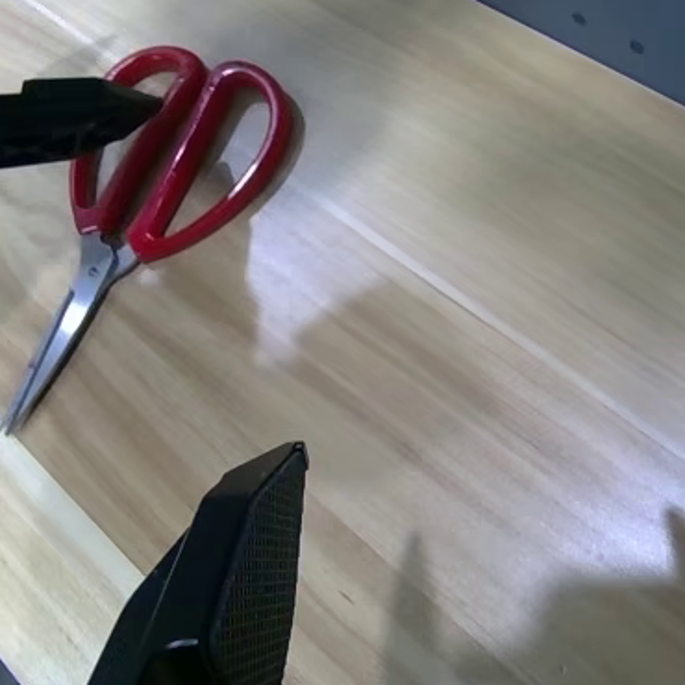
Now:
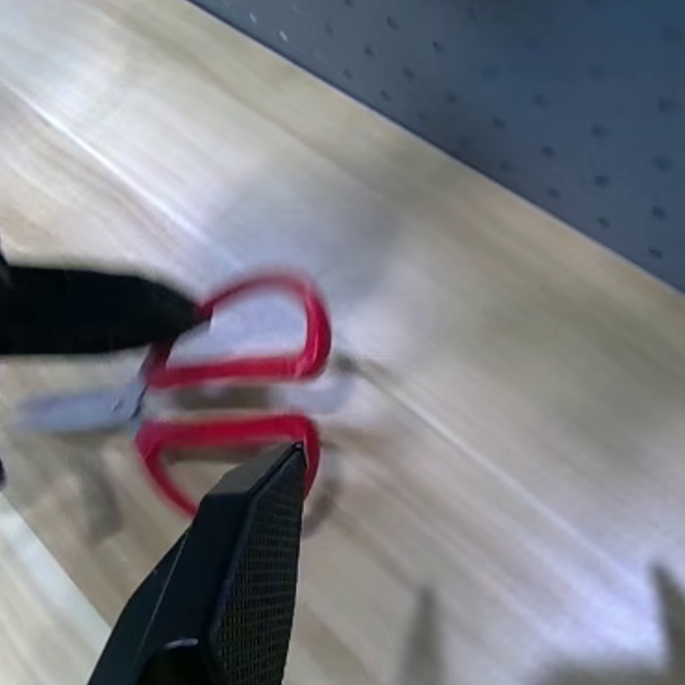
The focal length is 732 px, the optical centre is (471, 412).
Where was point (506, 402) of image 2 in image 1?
[531, 264]
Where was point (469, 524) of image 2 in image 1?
[493, 401]
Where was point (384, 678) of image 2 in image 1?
[404, 572]
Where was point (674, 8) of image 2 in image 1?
out of view
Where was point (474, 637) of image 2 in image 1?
[504, 525]
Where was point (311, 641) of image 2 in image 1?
[324, 537]
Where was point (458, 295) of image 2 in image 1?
[471, 146]
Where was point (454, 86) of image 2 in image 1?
out of view
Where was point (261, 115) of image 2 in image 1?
out of view
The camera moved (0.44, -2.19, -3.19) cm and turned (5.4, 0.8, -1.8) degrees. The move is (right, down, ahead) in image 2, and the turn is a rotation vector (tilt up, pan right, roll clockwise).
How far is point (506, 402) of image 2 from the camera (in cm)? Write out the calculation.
Match in image 1: (531, 264)
Lens distortion: small
With the camera's turn undone = (531, 264) rotated by (-5.4, -0.8, 1.8) degrees = (523, 337)
Parallax in y = 337 − 402 = -65 px
Pixels from centre = 337 − 412 = -75 px
Depth = (focal length × move down − pixels from centre × move ahead) ÷ parallax = (732 × (-2.19) − (-75) × (-3.19)) ÷ (-65) = (-1603.08 − 239.25) ÷ (-65) = -1842.33 ÷ (-65) = 28.3 cm
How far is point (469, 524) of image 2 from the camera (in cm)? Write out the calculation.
Match in image 1: (493, 401)
Lens distortion: small
With the camera's turn undone = (493, 401) rotated by (-5.4, -0.8, 1.8) degrees = (482, 471)
Parallax in y = 471 − 524 = -53 px
Pixels from centre = 471 − 412 = 59 px
Depth = (focal length × move down − pixels from centre × move ahead) ÷ parallax = (732 × (-2.19) − 59 × (-3.19)) ÷ (-53) = (-1603.08 − (-188.21)) ÷ (-53) = -1414.87 ÷ (-53) = 26.7 cm
